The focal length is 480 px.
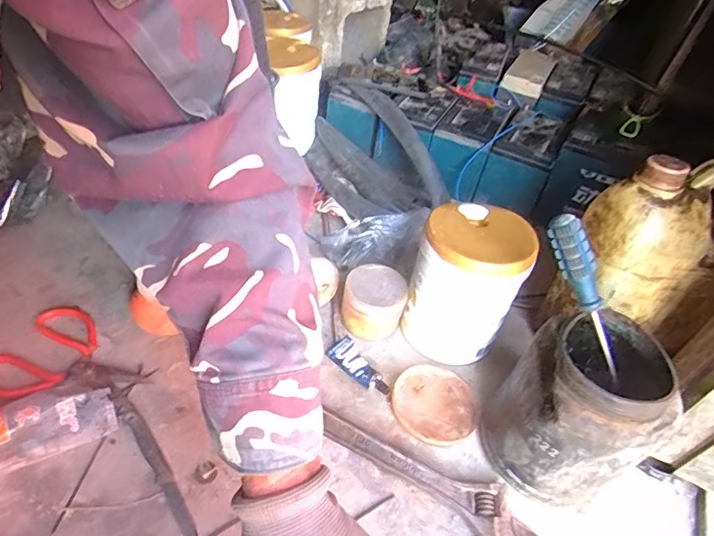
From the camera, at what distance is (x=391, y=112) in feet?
2.777

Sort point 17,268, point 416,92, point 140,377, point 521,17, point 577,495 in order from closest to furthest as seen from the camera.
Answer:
point 577,495 < point 140,377 < point 17,268 < point 416,92 < point 521,17

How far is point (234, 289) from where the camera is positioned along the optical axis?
291mm

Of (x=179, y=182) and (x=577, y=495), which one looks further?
(x=577, y=495)

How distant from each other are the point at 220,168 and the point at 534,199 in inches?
26.08

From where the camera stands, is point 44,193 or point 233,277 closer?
point 233,277

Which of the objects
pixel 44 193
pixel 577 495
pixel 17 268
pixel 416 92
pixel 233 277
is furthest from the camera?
pixel 416 92

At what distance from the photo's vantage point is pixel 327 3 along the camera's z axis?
3.183 feet

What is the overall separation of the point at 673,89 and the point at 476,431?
63.9 centimetres

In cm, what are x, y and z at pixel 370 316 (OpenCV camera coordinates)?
(1.6, 6.2, 62.3)

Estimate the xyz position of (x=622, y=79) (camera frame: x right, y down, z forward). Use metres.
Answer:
(0.457, -0.327, 0.887)

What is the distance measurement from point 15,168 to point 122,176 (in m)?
0.682

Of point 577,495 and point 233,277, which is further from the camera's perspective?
point 577,495

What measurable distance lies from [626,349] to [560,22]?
0.839 metres

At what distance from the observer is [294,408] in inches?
11.63

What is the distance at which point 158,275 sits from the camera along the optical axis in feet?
1.032

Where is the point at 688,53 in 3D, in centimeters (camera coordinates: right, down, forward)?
(50.5, -33.0, 79.5)

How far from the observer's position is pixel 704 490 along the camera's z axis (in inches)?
21.21

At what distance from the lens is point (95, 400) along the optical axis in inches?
19.63

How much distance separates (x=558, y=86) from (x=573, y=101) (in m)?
0.046

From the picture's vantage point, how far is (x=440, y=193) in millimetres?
811

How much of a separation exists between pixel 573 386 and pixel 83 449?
0.493 m

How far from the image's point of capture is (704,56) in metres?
0.781
